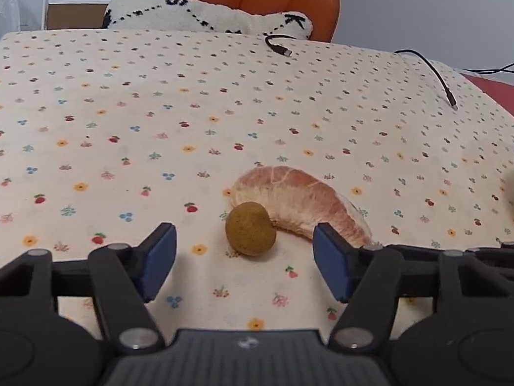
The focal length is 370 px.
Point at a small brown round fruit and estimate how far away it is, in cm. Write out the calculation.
Pixel: (250, 228)
Opposite edges: (236, 206), (262, 254)
Size in pixels = √((262 - 236)² + (254 - 206)²) = 55 px
Actual size ≈ 2.8 cm
Depth = focal length × actual size / size in pixels = 370 × 2.8 / 55 = 18.8 cm
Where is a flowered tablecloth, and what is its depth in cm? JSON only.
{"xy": [152, 119], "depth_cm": 27.8}
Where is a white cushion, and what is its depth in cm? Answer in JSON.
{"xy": [201, 15], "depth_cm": 78.7}
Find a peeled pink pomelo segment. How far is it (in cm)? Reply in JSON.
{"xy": [298, 203], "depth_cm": 20.4}
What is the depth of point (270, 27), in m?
0.800
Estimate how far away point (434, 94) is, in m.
0.461
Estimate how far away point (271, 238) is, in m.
0.185
